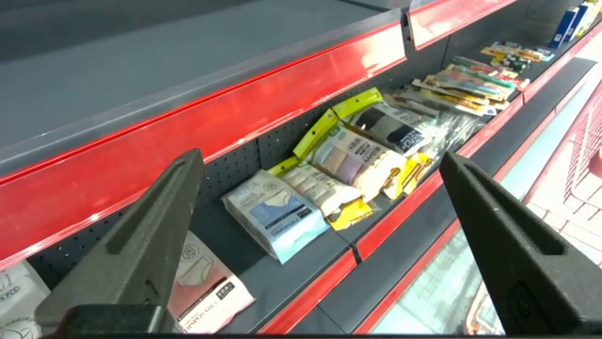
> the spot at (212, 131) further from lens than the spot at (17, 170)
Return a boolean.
True
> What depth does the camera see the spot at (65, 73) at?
22.5 centimetres.
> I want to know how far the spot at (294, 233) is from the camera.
58.6 centimetres.
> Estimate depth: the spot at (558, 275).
7.4 centimetres.
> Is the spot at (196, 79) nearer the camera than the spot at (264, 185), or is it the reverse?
The spot at (196, 79).
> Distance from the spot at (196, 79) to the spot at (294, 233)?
42.4 centimetres.
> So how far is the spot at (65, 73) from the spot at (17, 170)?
10.2 centimetres.
